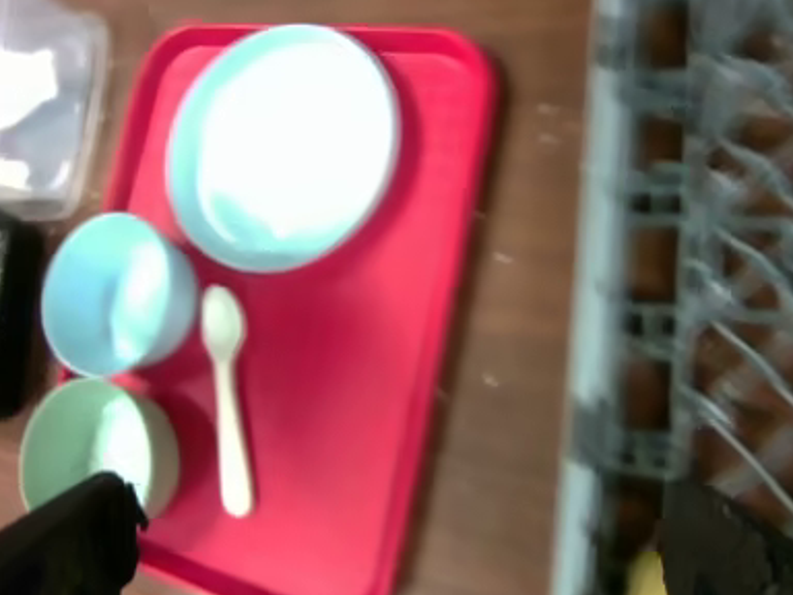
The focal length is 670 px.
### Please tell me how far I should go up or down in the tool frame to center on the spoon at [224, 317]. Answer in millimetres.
Down: 166 millimeters.

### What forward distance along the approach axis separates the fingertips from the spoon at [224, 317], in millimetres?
349 millimeters.

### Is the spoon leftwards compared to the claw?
Yes.

